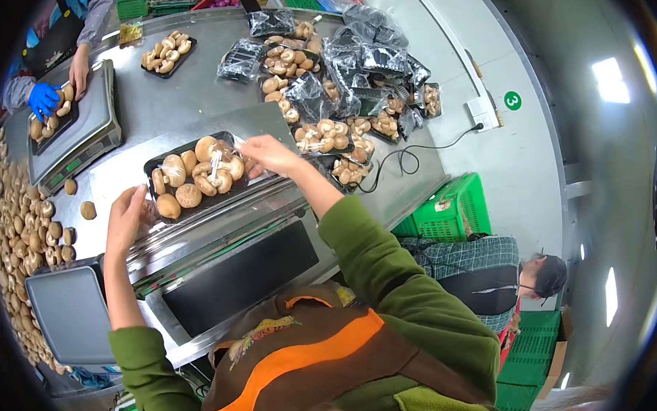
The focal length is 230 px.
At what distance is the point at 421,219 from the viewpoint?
1042 millimetres

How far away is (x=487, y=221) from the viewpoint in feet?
3.62

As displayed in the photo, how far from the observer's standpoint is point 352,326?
229 millimetres

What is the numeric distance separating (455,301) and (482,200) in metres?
1.15

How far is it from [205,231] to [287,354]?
0.30 metres

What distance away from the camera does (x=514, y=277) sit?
538mm

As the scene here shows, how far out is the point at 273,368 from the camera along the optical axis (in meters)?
0.17

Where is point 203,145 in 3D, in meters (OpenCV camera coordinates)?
(-0.232, -0.110, 0.359)

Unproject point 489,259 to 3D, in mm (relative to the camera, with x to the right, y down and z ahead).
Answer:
(548, 188, 605)

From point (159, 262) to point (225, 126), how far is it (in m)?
0.31

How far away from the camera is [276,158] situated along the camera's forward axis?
40.6cm

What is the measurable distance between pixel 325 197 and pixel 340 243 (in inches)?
3.55

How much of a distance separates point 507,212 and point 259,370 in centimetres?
138.0

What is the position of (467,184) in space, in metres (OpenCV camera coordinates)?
(0.657, -0.095, 0.916)

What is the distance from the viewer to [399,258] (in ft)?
1.07

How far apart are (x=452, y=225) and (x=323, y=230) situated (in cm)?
74.4

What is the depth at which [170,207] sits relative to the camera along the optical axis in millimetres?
321

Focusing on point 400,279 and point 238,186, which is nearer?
point 400,279

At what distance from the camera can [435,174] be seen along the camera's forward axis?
117.1cm
